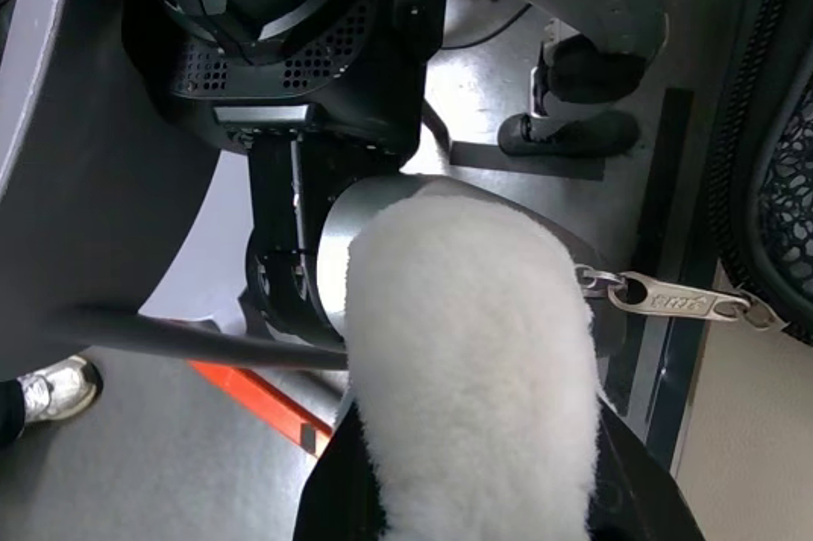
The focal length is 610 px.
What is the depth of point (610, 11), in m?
0.476
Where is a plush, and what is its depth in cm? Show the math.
Location: (477, 381)
Edge pixels: (364, 430), (595, 438)
Size in the image = sqrt((595 - 364)^2 + (438 - 430)^2) = 231 px
True size ≈ 2.5 cm
Depth = focal length * true size / size in the image = 610 * 2.5 / 231 = 6.6 cm
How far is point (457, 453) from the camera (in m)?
0.061
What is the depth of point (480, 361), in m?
0.063
